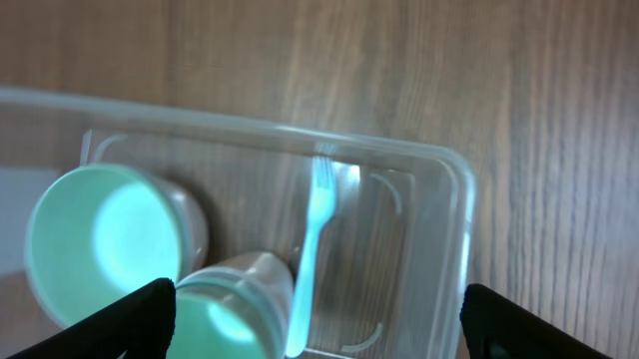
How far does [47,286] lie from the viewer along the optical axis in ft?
0.757

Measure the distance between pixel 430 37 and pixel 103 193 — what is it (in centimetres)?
28.2

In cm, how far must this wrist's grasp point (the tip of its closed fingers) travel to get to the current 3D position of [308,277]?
16.4

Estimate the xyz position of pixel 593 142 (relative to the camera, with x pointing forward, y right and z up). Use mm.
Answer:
(230, 196, 28)

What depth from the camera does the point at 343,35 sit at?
253 mm

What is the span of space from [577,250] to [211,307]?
0.832 feet

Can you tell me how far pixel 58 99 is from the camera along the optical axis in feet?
0.953

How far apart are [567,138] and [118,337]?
0.283 metres

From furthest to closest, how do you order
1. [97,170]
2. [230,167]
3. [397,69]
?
1. [230,167]
2. [397,69]
3. [97,170]

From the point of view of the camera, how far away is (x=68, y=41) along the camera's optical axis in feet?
0.947

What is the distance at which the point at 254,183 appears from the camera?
0.878 feet

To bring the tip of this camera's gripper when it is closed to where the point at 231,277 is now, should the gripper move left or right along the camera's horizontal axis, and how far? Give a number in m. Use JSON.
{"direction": "left", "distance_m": 0.048}

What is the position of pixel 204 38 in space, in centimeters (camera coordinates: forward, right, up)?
(27.0, -9.7, 11.9)

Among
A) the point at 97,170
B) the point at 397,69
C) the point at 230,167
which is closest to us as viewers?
the point at 97,170

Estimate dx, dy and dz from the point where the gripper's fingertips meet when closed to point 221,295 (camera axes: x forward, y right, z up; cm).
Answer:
(6.1, -4.7, -2.2)

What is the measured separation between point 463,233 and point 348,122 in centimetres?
13.2

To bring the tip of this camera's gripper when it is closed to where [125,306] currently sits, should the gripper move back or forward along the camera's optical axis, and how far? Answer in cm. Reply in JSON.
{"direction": "back", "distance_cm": 2.2}

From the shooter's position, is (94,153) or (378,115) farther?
(94,153)

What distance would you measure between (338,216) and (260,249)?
0.072 meters

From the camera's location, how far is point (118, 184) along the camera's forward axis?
0.253 m

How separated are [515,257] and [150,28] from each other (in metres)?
0.350

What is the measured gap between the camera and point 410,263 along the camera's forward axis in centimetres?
25.3

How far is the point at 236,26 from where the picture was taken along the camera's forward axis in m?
0.265

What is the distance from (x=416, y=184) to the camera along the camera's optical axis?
0.250 metres

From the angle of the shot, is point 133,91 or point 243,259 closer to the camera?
point 243,259

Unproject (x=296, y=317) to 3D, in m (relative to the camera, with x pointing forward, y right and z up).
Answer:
(0.254, -0.019, -0.108)
